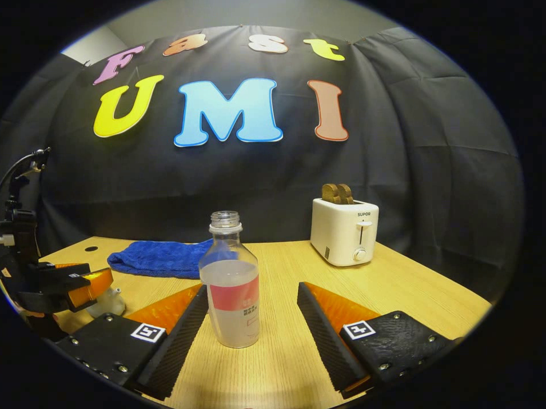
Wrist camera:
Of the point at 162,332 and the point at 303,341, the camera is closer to the point at 162,332.
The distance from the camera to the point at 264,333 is 198 mm.
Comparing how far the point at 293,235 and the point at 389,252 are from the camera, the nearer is the point at 389,252.
